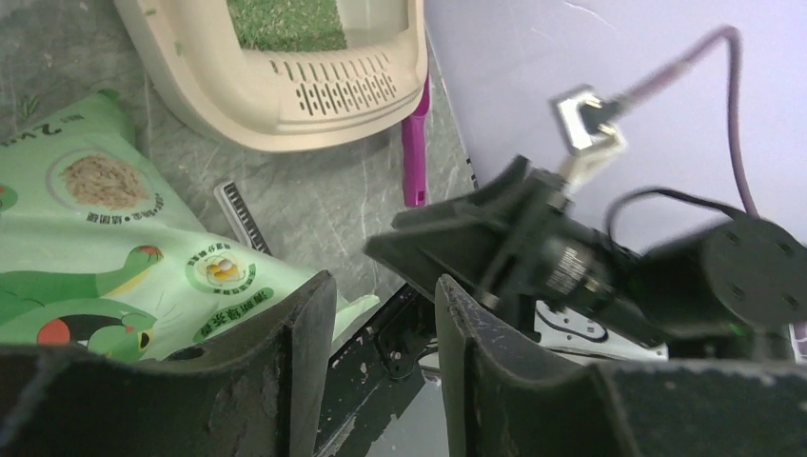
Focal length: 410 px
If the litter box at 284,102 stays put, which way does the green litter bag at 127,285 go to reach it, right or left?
right
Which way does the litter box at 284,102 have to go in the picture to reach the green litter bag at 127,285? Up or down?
down
